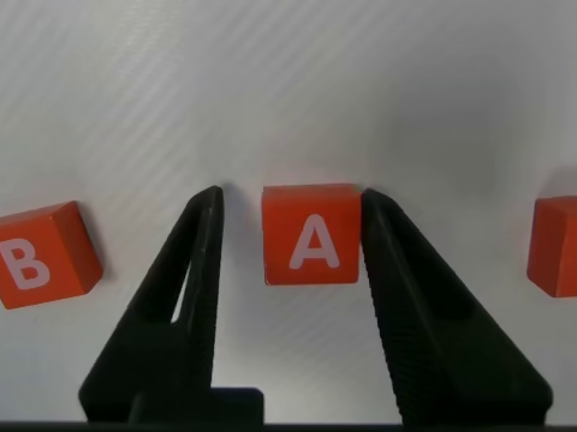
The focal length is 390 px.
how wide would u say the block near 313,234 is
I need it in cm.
around 2.9 cm
